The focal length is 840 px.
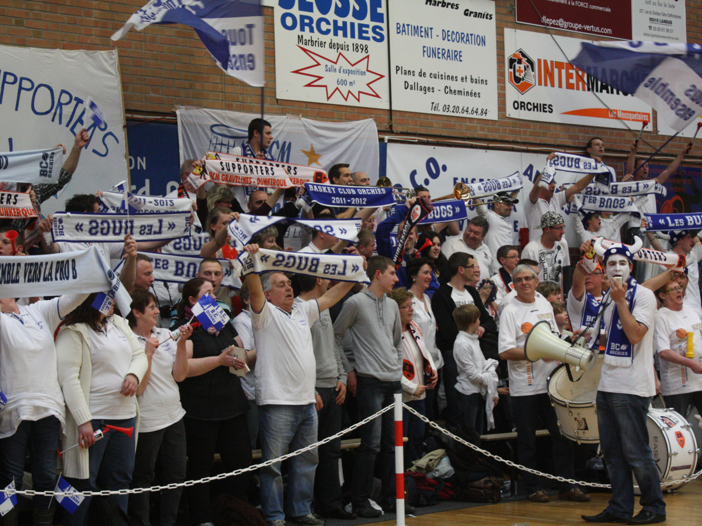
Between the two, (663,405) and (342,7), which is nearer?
(663,405)

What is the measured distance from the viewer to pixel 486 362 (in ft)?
28.3

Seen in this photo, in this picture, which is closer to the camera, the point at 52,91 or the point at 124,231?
the point at 124,231

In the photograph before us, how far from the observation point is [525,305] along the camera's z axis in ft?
28.1

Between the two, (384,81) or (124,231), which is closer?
(124,231)

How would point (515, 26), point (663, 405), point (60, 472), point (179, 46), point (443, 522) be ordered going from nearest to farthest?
1. point (60, 472)
2. point (443, 522)
3. point (663, 405)
4. point (179, 46)
5. point (515, 26)

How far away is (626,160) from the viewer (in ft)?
47.3

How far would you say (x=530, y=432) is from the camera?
8.16 metres

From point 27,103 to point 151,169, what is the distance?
62.3 inches

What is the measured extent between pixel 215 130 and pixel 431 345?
417cm

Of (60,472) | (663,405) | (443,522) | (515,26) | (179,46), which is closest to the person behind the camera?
(60,472)

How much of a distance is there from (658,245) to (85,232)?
844 cm

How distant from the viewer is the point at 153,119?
10382 millimetres

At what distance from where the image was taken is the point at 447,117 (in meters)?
12.8

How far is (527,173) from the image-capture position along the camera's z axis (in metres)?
13.4

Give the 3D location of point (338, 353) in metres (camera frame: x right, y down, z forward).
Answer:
(-0.11, 0.80, 7.46)

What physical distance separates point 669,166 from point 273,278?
924 cm

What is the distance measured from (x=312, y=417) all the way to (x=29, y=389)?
226 cm

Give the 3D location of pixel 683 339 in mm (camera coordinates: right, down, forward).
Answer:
(3619, 832, 9200)

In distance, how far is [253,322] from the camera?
22.4ft

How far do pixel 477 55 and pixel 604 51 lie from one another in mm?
1881

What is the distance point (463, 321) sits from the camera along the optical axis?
8.61 metres

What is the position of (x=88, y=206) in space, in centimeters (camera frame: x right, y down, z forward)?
(-245, -53, 787)
